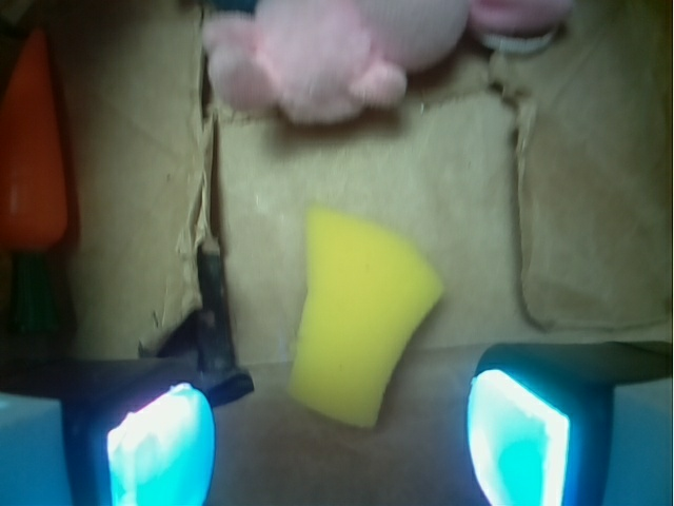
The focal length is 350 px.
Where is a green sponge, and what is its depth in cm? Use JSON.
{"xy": [361, 316], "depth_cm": 9.7}
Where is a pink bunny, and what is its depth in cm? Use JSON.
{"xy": [326, 53], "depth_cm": 9.2}
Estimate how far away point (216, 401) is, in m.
0.125
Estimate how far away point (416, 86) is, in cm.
11.4
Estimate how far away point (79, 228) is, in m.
0.135
